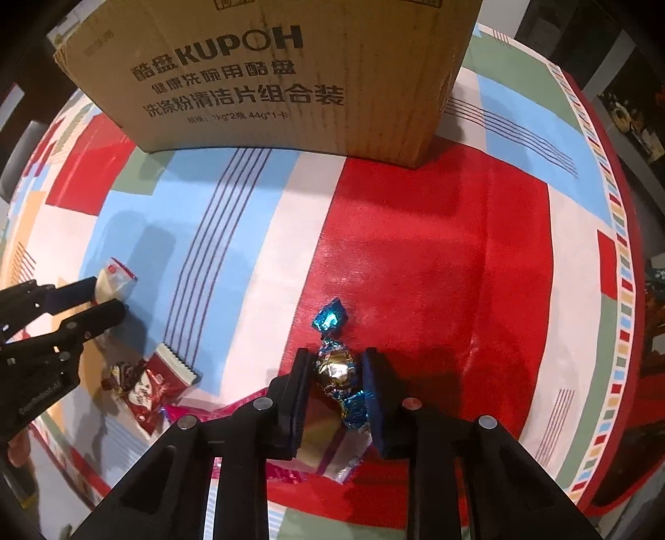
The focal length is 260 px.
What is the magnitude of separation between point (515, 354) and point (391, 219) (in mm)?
112

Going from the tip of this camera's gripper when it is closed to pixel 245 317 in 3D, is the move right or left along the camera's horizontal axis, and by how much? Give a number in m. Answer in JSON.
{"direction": "left", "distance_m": 0.051}

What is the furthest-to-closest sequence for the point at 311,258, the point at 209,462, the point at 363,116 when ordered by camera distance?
the point at 311,258 > the point at 363,116 > the point at 209,462

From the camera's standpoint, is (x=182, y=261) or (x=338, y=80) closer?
(x=338, y=80)

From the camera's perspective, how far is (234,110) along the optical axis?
113 millimetres

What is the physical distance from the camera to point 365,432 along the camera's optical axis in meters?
0.116

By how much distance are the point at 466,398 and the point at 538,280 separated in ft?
0.298

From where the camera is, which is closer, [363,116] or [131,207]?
[363,116]

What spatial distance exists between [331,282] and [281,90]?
0.105 metres

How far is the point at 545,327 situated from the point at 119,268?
0.992 feet

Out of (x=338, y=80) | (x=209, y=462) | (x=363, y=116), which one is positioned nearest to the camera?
(x=209, y=462)

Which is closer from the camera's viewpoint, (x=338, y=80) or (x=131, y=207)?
(x=338, y=80)

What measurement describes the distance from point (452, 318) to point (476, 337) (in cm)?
1.9

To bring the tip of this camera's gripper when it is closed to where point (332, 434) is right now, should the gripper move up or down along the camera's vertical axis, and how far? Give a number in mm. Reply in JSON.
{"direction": "down", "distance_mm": 35}

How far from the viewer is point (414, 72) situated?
0.239ft

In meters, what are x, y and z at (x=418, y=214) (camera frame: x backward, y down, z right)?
(-0.141, -0.042, 0.048)

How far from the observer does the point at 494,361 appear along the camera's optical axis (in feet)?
0.407

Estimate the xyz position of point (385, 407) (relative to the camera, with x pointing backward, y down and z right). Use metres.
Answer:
(-0.079, 0.041, 0.017)

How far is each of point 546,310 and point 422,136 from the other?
13.4 cm

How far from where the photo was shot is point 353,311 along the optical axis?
0.133 m

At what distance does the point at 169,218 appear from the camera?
5.87 inches

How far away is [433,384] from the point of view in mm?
124

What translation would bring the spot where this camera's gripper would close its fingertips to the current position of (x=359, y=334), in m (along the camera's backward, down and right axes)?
(-0.002, -0.011, 0.011)

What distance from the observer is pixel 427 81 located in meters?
0.076

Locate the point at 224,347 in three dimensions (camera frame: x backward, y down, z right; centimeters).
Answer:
(-13.2, 3.5, -6.3)

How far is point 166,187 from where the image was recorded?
0.506 ft

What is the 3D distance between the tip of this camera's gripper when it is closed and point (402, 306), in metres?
0.043
